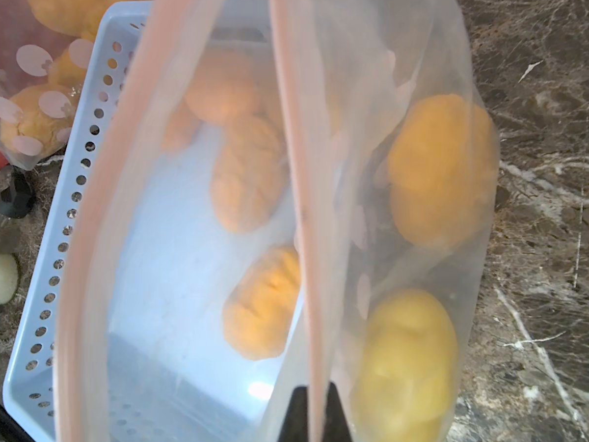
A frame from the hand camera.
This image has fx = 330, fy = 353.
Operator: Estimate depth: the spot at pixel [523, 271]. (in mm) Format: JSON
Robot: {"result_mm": 206}
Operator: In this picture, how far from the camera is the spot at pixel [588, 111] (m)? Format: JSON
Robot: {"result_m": 0.198}
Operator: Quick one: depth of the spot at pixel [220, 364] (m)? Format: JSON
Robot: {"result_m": 0.302}
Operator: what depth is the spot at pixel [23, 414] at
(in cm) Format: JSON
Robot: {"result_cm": 28.5}
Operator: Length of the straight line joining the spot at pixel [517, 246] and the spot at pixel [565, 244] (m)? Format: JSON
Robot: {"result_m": 0.027}
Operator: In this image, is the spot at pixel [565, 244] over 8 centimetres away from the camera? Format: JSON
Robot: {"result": true}
